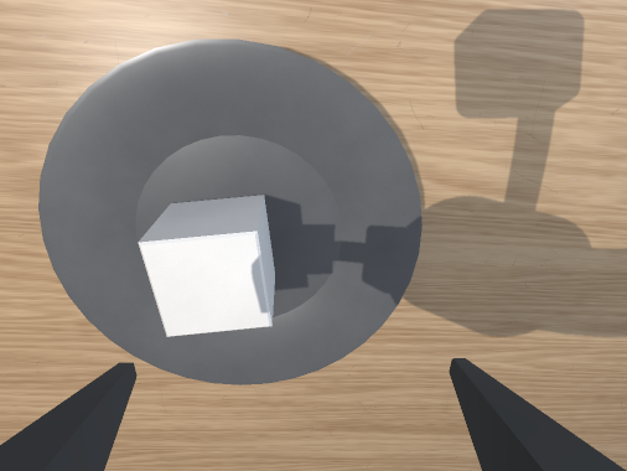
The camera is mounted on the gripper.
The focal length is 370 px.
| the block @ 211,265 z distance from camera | 19.1 cm. |
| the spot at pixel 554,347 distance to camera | 31.4 cm. |
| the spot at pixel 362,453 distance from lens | 35.5 cm. |
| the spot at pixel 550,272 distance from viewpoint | 28.2 cm. |
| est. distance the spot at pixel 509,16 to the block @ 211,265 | 21.3 cm. |
